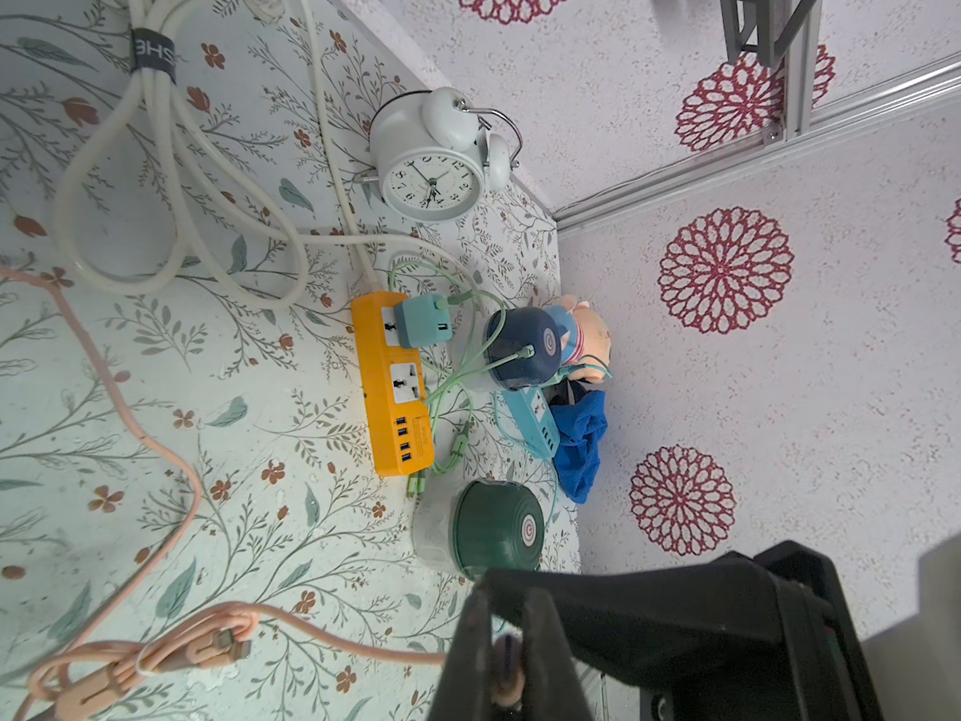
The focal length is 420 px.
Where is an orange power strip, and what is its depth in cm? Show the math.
Position in the image: (392, 371)
Opposite edges: (363, 387), (422, 378)
Span in the image = sqrt((422 - 363)^2 + (387 - 378)^2) = 60 px
Physical span ≈ 5.2 cm
Distance from the camera = focal length * physical span / span in the image = 420 * 5.2 / 60 = 36.4 cm
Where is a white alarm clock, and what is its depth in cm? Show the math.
Position in the image: (443, 159)
Opposite edges: (406, 216), (465, 101)
Span in the image = sqrt((465 - 406)^2 + (216 - 101)^2) = 129 px
Physical span ≈ 12.2 cm
Distance from the camera = focal length * physical span / span in the image = 420 * 12.2 / 129 = 39.7 cm
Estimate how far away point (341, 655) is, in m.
0.333
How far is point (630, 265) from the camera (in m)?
0.806
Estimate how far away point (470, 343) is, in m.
0.495
